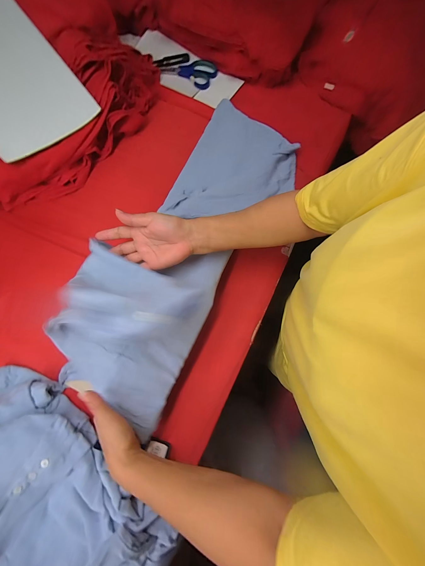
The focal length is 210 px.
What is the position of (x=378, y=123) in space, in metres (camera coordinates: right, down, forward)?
(0.426, -0.410, 0.542)

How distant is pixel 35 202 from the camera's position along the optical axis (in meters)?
0.46

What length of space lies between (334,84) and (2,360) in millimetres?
965

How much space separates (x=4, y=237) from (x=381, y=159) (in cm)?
67.2

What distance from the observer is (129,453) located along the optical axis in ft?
0.94

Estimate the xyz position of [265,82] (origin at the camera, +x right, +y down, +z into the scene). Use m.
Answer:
(0.131, -0.496, 0.523)

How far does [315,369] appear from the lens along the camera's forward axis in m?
0.23

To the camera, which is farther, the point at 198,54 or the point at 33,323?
the point at 198,54

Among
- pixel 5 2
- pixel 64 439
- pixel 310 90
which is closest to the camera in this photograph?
pixel 64 439

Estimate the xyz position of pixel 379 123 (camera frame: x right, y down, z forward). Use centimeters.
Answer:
(42.9, -41.1, 54.1)

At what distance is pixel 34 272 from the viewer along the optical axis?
0.45 m

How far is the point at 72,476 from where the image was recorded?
1.119ft

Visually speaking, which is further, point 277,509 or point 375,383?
point 277,509

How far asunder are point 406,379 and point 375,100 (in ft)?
2.17

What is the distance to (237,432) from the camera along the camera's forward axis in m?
0.94

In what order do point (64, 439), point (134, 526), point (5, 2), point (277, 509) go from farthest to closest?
1. point (5, 2)
2. point (64, 439)
3. point (134, 526)
4. point (277, 509)

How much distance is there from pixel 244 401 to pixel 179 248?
3.276ft

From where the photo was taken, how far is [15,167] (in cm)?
40.4

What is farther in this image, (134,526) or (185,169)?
(185,169)

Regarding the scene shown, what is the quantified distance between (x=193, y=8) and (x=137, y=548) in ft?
3.35

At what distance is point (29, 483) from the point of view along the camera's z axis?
33.6cm

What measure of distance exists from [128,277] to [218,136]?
39.1 centimetres

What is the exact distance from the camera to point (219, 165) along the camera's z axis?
0.47 metres
